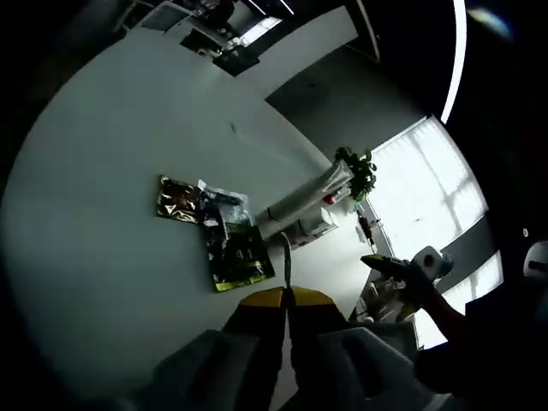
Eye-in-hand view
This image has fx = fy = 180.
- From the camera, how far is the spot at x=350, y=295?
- 50.9 centimeters
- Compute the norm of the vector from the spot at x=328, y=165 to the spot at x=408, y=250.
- 170.2 centimeters
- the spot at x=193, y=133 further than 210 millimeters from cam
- yes
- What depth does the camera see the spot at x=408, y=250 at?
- 196.4 centimeters
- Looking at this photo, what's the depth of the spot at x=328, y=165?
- 164.3 centimeters
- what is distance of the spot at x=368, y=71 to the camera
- 234.7 centimeters
